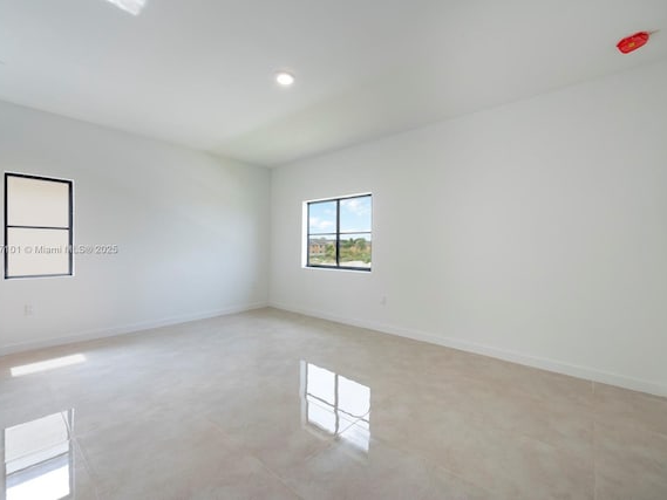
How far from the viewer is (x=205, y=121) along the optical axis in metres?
3.83

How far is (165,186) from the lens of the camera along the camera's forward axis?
4.64 metres

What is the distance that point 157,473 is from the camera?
1.66m

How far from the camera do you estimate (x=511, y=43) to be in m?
2.27

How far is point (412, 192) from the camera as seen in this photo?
4021 mm

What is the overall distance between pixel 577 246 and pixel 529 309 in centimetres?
76

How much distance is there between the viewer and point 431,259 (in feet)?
12.5

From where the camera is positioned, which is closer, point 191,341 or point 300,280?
point 191,341

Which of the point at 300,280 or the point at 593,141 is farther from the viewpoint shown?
the point at 300,280

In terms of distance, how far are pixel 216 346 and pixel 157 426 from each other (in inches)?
65.2

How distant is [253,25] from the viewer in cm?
217

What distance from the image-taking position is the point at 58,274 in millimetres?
3805

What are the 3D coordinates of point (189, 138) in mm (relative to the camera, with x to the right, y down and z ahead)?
(-2093, -1620, 4487)

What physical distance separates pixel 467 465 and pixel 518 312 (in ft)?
6.42

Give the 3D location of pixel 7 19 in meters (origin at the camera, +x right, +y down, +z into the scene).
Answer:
(-2.26, -1.60, 2.18)

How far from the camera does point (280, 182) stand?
232 inches

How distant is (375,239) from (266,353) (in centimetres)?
213

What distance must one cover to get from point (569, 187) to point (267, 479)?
339 centimetres

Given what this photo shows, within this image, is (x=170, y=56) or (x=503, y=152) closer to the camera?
(x=170, y=56)

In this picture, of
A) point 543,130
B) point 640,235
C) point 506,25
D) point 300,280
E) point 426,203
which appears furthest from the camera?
point 300,280

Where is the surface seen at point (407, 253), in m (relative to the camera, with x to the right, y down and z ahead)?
(1.00, 0.05, 4.07)

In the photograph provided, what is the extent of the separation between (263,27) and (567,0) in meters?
2.00

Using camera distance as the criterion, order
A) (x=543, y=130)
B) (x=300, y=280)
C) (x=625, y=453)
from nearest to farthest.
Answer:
(x=625, y=453) → (x=543, y=130) → (x=300, y=280)
